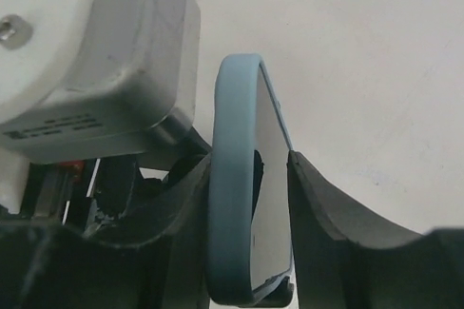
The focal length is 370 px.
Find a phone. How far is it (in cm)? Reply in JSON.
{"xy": [249, 261], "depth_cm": 9.7}
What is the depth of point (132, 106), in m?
0.069
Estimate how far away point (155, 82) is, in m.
0.069
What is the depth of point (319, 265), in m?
0.086
